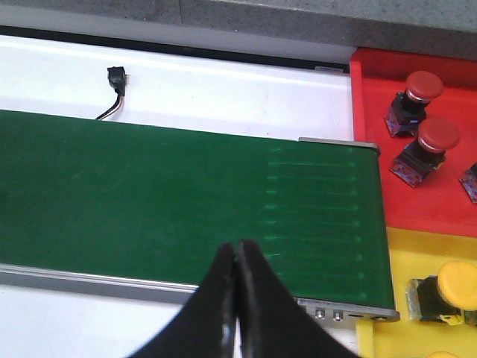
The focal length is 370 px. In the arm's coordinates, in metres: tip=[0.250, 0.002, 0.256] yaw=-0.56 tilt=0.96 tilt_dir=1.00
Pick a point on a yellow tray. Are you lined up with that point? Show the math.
Yellow tray: pixel (419, 253)
Going straight down, the gripper lands at: (243, 355)
Error right in the picture ≈ 0.178 m
Error up in the picture ≈ 0.099 m
Picture right, in the arm's axes = (cos(yaw), sin(yaw)) = (cos(-0.56), sin(-0.56)) = (0.847, -0.531)
Picture up, in the arm's axes = (-sin(yaw), cos(yaw)) = (0.531, 0.847)
Move = error right · picture right + error up · picture up = 0.178 · (0.847, -0.531) + 0.099 · (0.531, 0.847) = (0.203, -0.011) m
New position = tip + move = (0.250, 0.002) + (0.203, -0.011) = (0.453, -0.009) m
Distance to move = √(0.203² + (-0.011)²) = 0.203 m
Lined up (within 0.02 m)? 0.203 ≥ 0.02, so no
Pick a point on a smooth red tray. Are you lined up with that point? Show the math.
Smooth red tray: pixel (436, 206)
Going straight down, the gripper lands at: (243, 355)
Error right in the picture ≈ 0.211 m
Error up in the picture ≈ 0.150 m
Picture right, in the arm's axes = (cos(yaw), sin(yaw)) = (cos(-0.56), sin(-0.56)) = (0.847, -0.531)
Picture up, in the arm's axes = (-sin(yaw), cos(yaw)) = (0.531, 0.847)
Move = error right · picture right + error up · picture up = 0.211 · (0.847, -0.531) + 0.150 · (0.531, 0.847) = (0.258, 0.015) m
New position = tip + move = (0.250, 0.002) + (0.258, 0.015) = (0.508, 0.017) m
Distance to move = √(0.258² + 0.015²) = 0.258 m
Lined up (within 0.02 m)? 0.258 ≥ 0.02, so no
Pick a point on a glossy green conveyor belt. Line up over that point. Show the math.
Glossy green conveyor belt: pixel (105, 198)
Going straight down, the gripper lands at: (243, 355)
Error right in the picture ≈ -0.116 m
Error up in the picture ≈ 0.123 m
Picture right, in the arm's axes = (cos(yaw), sin(yaw)) = (cos(-0.56), sin(-0.56)) = (0.847, -0.531)
Picture up, in the arm's axes = (-sin(yaw), cos(yaw)) = (0.531, 0.847)
Move = error right · picture right + error up · picture up = -0.116 · (0.847, -0.531) + 0.123 · (0.531, 0.847) = (-0.033, 0.166) m
New position = tip + move = (0.250, 0.002) + (-0.033, 0.166) = (0.217, 0.168) m
Distance to move = √((-0.033)² + 0.166²) = 0.169 m
Lined up before the move (within 0.02 m)? 0.169 ≥ 0.02, so no
